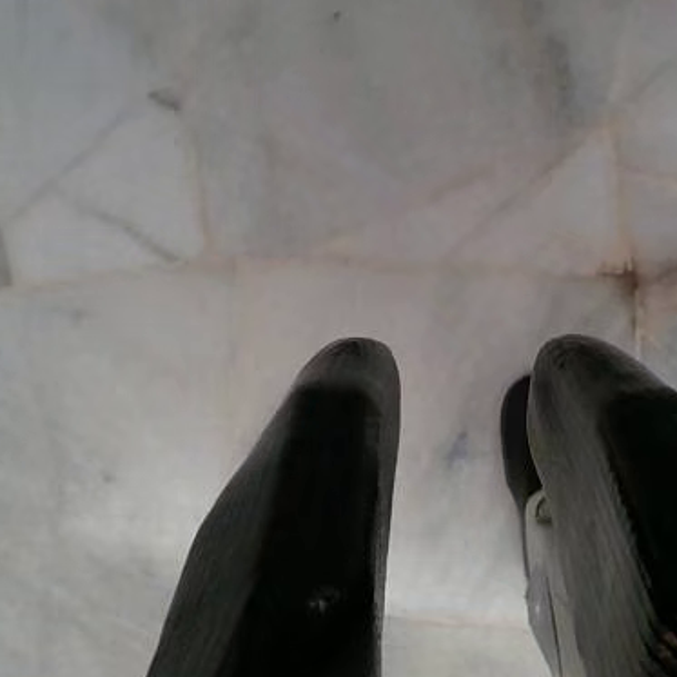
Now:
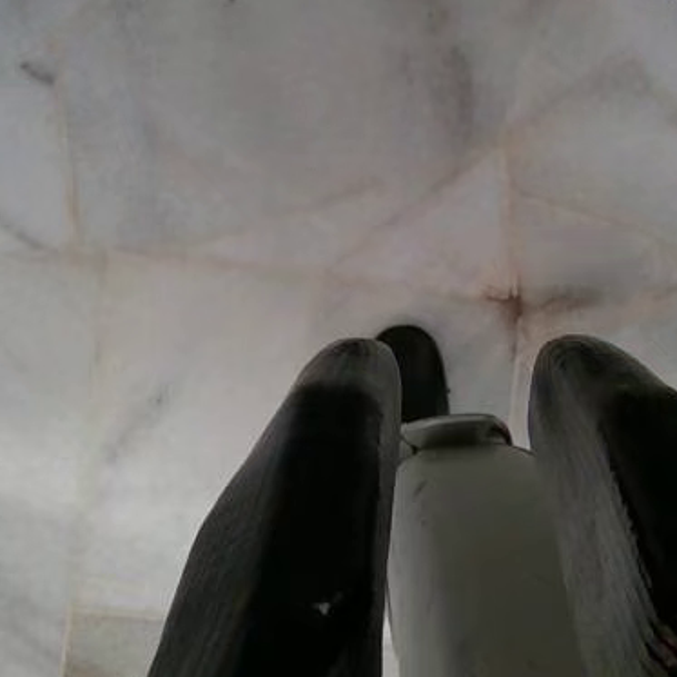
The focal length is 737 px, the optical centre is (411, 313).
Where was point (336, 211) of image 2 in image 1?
[448, 202]
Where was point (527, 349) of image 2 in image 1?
[647, 322]
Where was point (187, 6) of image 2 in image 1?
[296, 26]
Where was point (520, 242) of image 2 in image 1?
[630, 217]
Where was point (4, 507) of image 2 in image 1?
[155, 505]
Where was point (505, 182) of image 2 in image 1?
[610, 160]
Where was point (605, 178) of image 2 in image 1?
out of view
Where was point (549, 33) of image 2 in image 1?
[641, 13]
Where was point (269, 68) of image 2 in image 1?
[374, 74]
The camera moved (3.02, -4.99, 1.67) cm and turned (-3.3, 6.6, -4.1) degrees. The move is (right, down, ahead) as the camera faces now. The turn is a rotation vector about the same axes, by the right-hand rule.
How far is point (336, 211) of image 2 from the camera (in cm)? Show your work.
Match in image 1: (448, 202)
Lens distortion: small
Corrected for the turn = (448, 202) rotated by (3.3, -6.6, 4.1) degrees = (372, 158)
Disparity in y = 158 - 211 = -53 px
Pixels from centre = 158 - 313 = -155 px
Depth = (focal length · move down - pixels from centre · move ahead) / disparity = (737 · (-4.99) - (-155) · 1.67) / (-53) = (-3677.63 - (-258.85)) / (-53) = -3418.78 / (-53) = 64.5 cm
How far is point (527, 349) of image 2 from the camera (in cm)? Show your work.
Match in image 1: (647, 322)
Lens distortion: small
Corrected for the turn = (647, 322) rotated by (3.3, -6.6, 4.1) degrees = (557, 293)
Disparity in y = 293 - 349 = -56 px
Pixels from centre = 293 - 313 = -20 px
Depth = (focal length · move down - pixels from centre · move ahead) / disparity = (737 · (-4.99) - (-20) · 1.67) / (-56) = (-3677.63 - (-33.4)) / (-56) = -3644.23 / (-56) = 65.1 cm
